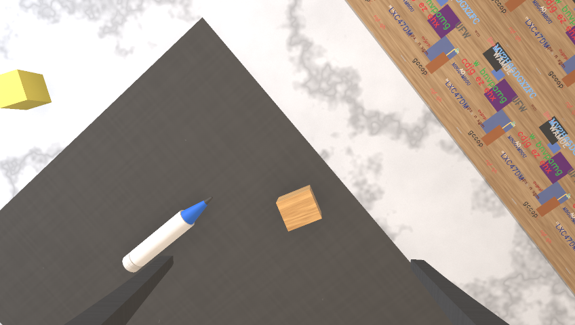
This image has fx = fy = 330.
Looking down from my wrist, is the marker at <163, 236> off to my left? Yes
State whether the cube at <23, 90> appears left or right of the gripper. Left
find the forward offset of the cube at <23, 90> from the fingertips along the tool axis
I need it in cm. About 12.9 centimeters
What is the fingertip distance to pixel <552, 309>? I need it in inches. About 10.8 inches
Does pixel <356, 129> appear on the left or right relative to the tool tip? Right
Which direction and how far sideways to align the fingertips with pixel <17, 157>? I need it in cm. 25.4 centimeters left
